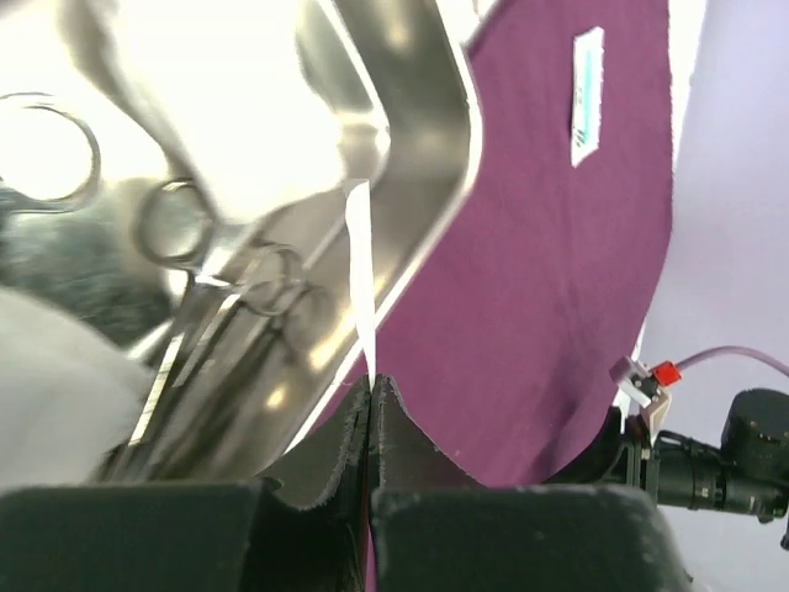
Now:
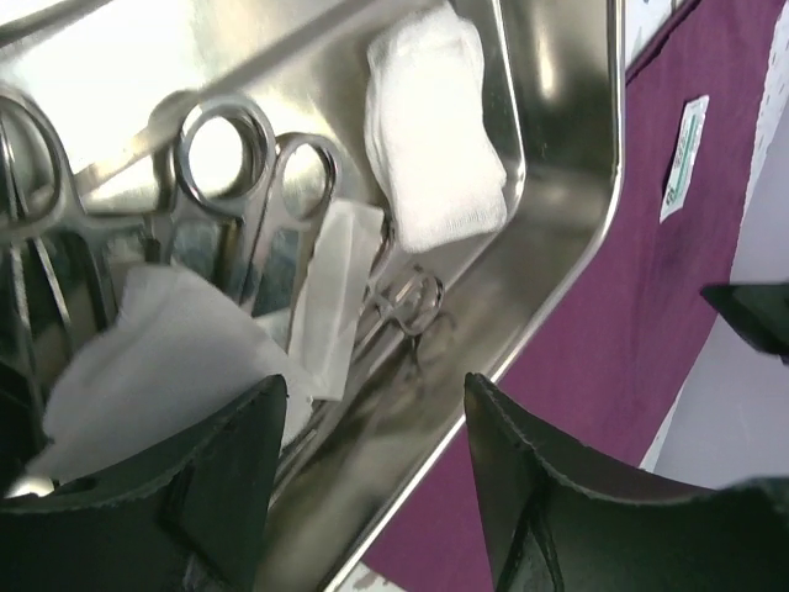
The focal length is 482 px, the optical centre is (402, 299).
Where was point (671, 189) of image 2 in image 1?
[578, 130]
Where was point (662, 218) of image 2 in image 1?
[576, 162]
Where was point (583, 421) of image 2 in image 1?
[529, 380]
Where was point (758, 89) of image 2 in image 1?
[663, 15]
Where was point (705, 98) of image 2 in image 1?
[599, 30]
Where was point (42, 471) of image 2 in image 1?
out of view
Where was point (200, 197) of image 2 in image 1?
out of view
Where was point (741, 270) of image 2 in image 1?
[682, 207]
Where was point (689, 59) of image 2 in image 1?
out of view
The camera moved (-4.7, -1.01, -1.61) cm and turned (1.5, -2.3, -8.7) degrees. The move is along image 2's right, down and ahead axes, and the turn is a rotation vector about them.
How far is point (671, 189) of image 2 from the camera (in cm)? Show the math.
Same point in image 1: (578, 130)
Lens distortion: small
Without the rotation = (578, 130) rotated by (-1.5, 2.3, 8.7) degrees = (622, 171)
Parallax in x = 622 − 671 = -49 px
Pixels from centre = 622 − 402 = 220 px
Depth = (focal length × move right − pixels from centre × move ahead) / parallax = (482 × (-4.7) − 220 × (-1.61)) / (-49) = (-2265.4 − (-354.2)) / (-49) = -1911.2 / (-49) = 39.0 cm
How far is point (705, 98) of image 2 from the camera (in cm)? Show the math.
Same point in image 1: (599, 30)
Lens distortion: small
Without the rotation = (599, 30) rotated by (-1.5, 2.3, 8.7) degrees = (657, 76)
Parallax in x = 657 − 705 = -48 px
Pixels from centre = 657 − 402 = 255 px
Depth = (focal length × move right − pixels from centre × move ahead) / parallax = (482 × (-4.7) − 255 × (-1.61)) / (-48) = (-2265.4 − (-410.55)) / (-48) = -1854.85 / (-48) = 38.6 cm
